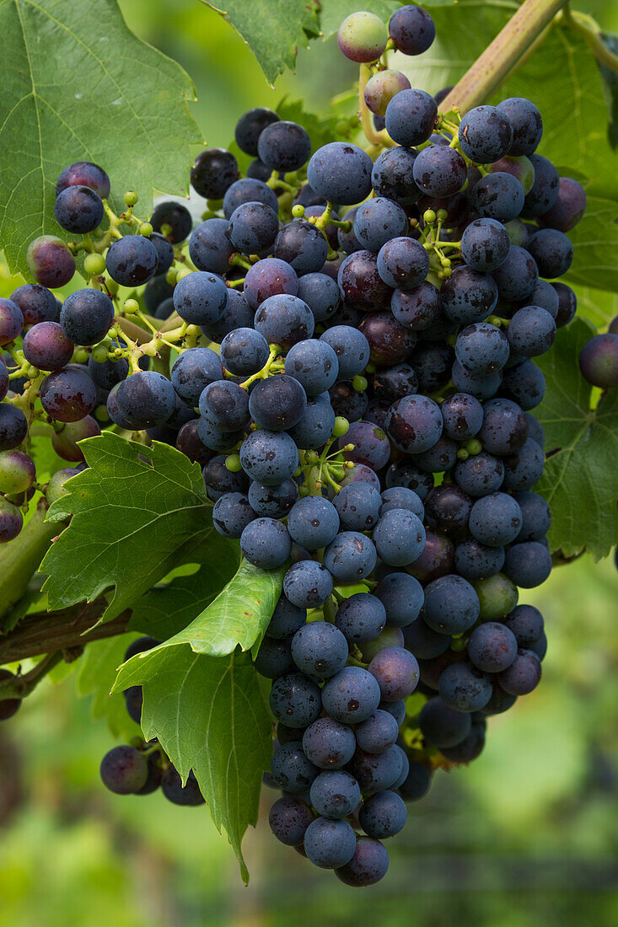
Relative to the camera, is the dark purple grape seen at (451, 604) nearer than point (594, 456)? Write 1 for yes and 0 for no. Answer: 1
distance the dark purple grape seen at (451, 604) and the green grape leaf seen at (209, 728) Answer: 6.7 centimeters
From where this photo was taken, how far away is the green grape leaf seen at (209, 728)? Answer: 31.1 centimeters
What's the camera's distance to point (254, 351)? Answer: 29.7 centimeters
